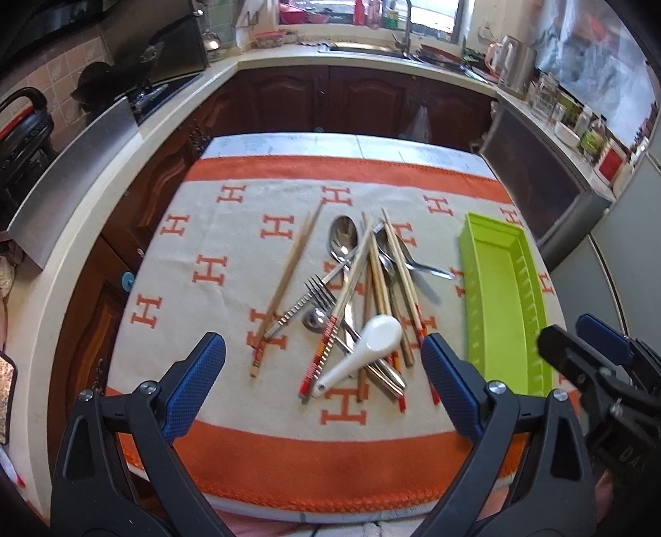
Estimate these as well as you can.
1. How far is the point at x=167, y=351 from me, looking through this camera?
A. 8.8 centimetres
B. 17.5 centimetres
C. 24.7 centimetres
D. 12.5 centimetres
C
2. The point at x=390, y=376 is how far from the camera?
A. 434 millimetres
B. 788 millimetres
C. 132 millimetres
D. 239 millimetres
D
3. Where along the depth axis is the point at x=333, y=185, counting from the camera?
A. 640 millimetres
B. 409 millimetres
B
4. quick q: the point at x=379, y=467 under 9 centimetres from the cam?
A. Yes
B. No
B
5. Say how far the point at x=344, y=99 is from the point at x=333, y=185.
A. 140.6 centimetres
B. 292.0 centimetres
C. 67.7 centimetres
C
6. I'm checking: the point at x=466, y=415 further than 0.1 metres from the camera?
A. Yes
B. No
B
